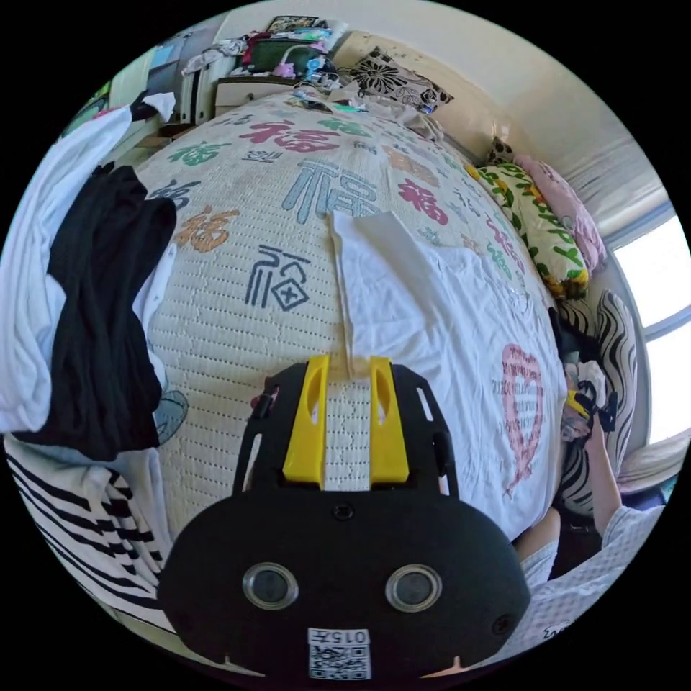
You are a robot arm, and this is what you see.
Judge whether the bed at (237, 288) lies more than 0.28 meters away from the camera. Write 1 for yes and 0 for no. 0
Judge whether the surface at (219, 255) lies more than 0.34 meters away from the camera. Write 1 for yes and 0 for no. 0
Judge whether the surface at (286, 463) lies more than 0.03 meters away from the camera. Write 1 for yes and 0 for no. 1
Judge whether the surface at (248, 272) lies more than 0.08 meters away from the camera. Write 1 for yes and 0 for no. 1
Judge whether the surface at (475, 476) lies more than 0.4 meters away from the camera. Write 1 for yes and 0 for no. 0
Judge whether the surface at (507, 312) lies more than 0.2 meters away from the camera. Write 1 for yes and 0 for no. 1
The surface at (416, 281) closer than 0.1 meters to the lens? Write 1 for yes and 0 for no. 0
